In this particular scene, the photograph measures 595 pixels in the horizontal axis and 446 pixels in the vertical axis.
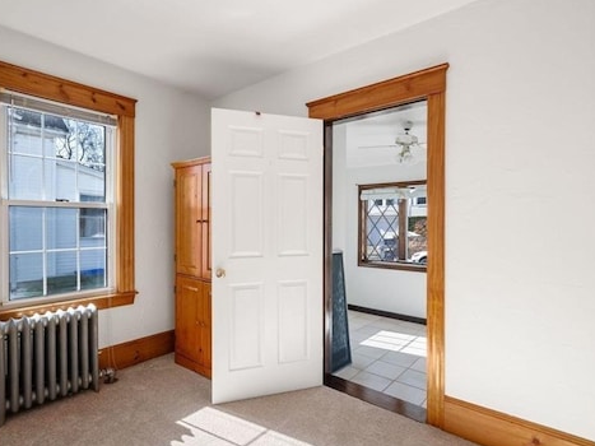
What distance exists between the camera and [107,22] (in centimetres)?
237

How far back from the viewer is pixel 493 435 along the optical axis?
6.41ft

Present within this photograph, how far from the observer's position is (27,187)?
2636mm

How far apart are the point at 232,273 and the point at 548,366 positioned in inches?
80.1

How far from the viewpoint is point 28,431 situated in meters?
2.15

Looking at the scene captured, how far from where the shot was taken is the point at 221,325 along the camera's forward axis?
253 cm

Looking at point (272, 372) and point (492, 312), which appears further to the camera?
point (272, 372)

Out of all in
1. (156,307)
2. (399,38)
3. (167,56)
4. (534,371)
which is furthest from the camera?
(156,307)

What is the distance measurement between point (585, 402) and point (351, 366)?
6.13 ft

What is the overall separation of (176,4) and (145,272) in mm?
2274

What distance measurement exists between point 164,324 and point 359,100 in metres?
2.79

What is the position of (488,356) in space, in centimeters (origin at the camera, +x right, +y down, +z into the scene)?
(115, 80, 200)

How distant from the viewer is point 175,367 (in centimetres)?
311

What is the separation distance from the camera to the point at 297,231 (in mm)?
2718

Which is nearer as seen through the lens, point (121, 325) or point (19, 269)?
point (19, 269)

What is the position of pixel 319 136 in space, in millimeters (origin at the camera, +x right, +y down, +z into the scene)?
(177, -696, 2758)

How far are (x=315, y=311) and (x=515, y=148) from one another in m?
1.81

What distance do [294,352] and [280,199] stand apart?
122 cm

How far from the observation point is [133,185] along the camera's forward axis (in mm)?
3164

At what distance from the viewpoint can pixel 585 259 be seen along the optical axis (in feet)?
5.62

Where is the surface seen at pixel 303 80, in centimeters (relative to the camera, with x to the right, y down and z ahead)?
(6, -123, 295)

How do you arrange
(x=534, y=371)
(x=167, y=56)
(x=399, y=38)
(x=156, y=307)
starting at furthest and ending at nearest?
(x=156, y=307), (x=167, y=56), (x=399, y=38), (x=534, y=371)

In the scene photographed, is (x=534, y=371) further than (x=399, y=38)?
No
